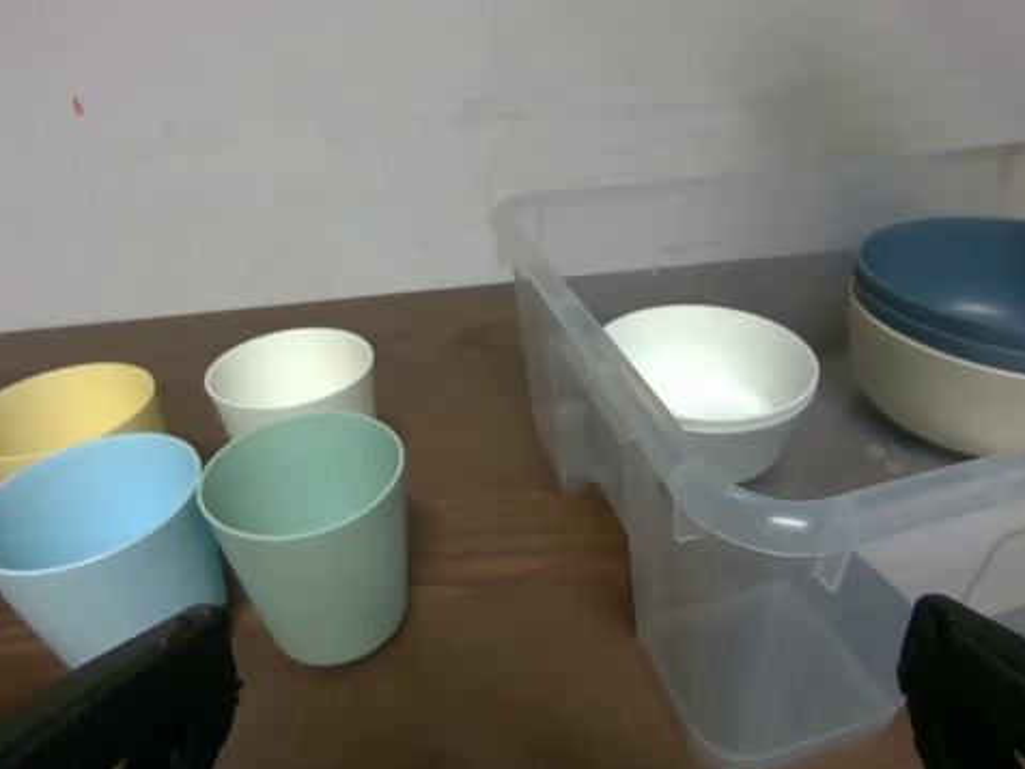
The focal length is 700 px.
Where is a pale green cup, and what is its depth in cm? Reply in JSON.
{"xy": [302, 494], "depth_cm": 31.0}
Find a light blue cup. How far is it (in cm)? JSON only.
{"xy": [115, 498], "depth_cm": 29.1}
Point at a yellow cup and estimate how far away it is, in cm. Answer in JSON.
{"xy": [82, 401], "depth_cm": 33.8}
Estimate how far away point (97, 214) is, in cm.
53.7
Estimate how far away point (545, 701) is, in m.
0.273
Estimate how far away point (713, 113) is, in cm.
56.8
